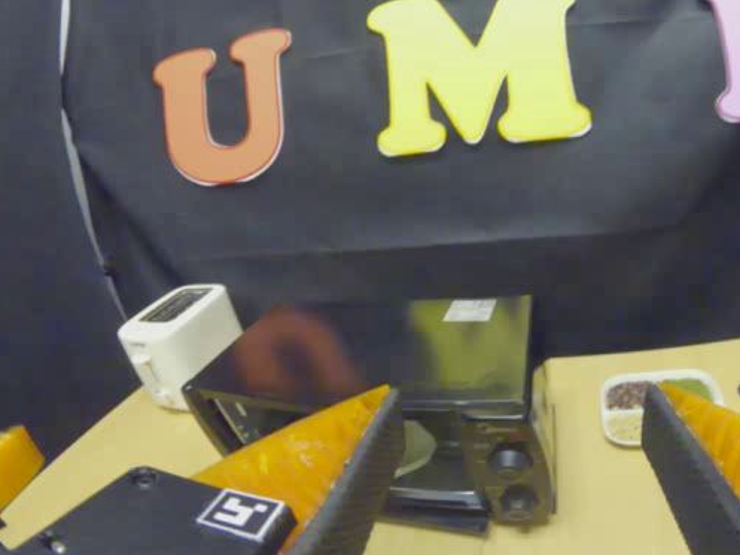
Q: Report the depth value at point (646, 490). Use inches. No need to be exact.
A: 16 inches
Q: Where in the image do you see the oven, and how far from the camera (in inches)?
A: (450, 380), 15 inches
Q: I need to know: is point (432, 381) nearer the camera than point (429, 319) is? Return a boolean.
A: True
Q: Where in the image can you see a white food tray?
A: (627, 403)
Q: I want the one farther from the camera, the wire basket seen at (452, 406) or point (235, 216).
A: There isn't a wire basket in this view.
